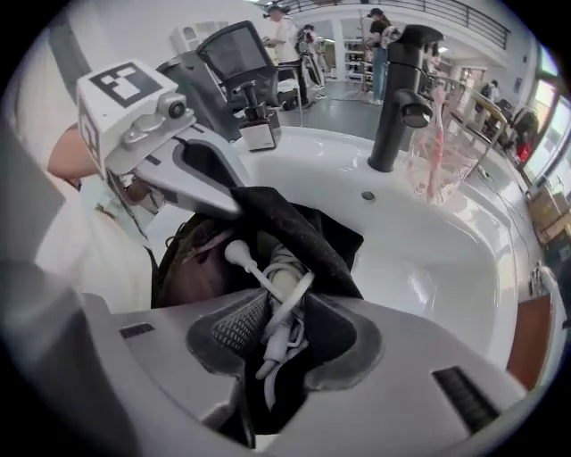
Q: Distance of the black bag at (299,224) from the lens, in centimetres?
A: 9.7 cm
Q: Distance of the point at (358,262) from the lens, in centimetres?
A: 23.7 cm
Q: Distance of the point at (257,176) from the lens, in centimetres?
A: 29.7 cm
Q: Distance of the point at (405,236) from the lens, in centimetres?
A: 19.0 cm
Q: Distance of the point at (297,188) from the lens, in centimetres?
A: 27.4 cm
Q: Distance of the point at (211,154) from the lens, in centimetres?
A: 12.0 cm
